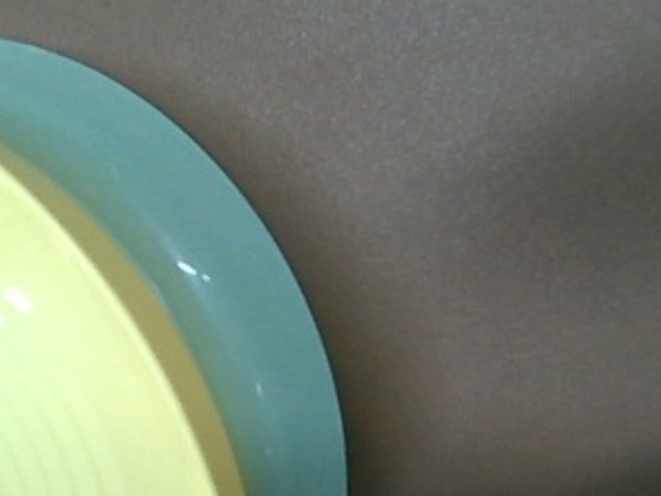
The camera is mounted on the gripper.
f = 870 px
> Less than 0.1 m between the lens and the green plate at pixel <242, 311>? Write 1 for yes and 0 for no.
0
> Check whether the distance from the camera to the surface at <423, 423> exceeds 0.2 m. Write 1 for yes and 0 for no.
0
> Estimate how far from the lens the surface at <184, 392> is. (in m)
0.134 m
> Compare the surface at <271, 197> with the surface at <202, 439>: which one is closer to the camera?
the surface at <202, 439>
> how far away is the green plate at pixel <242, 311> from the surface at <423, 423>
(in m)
0.044 m
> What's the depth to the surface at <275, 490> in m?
0.156 m
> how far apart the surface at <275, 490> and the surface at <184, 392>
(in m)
0.033 m
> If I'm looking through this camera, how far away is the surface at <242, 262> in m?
0.162 m
